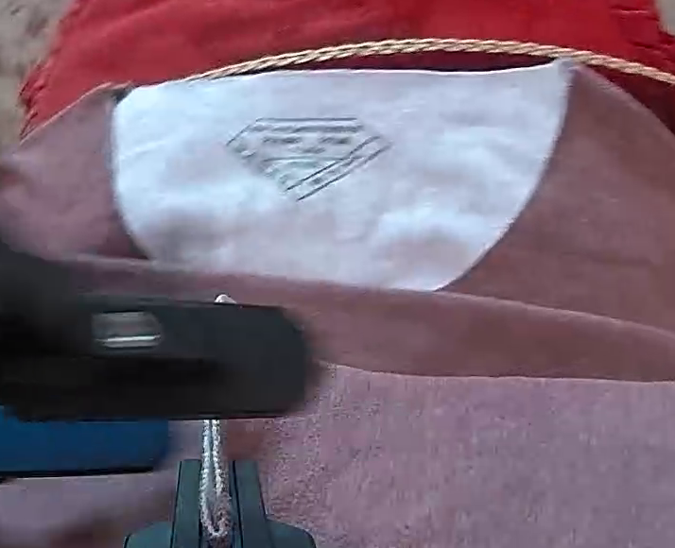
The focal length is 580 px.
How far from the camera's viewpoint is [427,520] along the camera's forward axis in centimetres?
13.0

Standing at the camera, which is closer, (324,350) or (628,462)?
(628,462)

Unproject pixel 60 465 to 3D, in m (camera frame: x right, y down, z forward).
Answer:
(-0.066, 0.047, 0.125)

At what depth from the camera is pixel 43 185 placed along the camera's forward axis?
22.8 cm

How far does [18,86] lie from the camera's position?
41.8 cm

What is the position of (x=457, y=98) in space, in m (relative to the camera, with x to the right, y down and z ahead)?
(0.044, -0.061, 0.197)

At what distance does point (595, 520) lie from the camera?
5.31 inches

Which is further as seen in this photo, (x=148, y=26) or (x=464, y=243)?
(x=148, y=26)

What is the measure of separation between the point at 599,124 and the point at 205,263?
14.7 cm

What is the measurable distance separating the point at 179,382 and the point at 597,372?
0.443 feet

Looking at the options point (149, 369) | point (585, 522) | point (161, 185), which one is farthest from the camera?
point (161, 185)

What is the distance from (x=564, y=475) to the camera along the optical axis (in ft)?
0.470

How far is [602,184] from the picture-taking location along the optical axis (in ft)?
0.594

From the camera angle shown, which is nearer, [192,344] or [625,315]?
[192,344]

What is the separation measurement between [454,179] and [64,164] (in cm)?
16.0

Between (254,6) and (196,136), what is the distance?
0.080 metres

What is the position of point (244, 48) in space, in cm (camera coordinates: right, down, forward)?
(-3.7, -10.0, 24.2)

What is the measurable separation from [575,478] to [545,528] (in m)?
0.018

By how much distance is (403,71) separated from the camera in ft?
0.671

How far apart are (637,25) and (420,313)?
0.180 meters

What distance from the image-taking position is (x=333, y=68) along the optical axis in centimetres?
22.0

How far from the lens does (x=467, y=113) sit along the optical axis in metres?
0.195

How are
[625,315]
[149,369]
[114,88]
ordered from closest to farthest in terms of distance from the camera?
[149,369], [625,315], [114,88]
